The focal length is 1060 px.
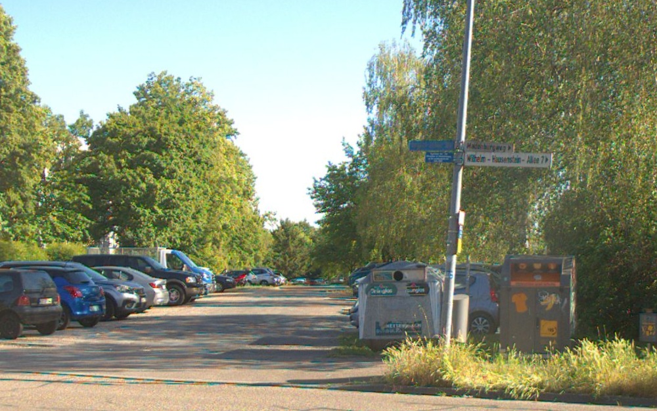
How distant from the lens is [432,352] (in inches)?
609

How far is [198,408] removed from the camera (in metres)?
12.6

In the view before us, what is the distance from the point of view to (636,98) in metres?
18.1

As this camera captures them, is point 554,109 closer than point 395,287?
No

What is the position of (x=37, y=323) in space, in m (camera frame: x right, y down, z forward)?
(-6.51, 2.52, 24.03)

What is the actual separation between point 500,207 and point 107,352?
11.9m

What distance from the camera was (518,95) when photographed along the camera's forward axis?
2481cm

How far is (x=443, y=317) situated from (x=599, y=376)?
4.94 metres

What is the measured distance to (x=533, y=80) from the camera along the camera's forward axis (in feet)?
80.7

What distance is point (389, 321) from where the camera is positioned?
19.0 metres

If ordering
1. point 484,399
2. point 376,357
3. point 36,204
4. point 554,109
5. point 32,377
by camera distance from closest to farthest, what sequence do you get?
1. point 484,399
2. point 32,377
3. point 376,357
4. point 554,109
5. point 36,204

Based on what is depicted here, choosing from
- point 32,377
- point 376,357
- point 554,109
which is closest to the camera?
point 32,377

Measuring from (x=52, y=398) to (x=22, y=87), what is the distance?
222 feet

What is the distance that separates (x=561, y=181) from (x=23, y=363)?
12728 mm

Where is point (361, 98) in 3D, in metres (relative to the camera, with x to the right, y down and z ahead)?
(1.94, -5.84, 61.26)

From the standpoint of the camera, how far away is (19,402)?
43.8ft

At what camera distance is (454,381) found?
15.1 meters

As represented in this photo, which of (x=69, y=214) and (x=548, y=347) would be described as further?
(x=69, y=214)

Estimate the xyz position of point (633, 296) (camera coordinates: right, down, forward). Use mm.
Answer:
(6551, 1842, 22433)

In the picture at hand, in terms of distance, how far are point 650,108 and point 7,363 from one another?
12114mm

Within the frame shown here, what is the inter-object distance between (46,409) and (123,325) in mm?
14513

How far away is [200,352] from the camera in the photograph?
66.8ft

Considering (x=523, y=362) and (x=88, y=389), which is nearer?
(x=88, y=389)
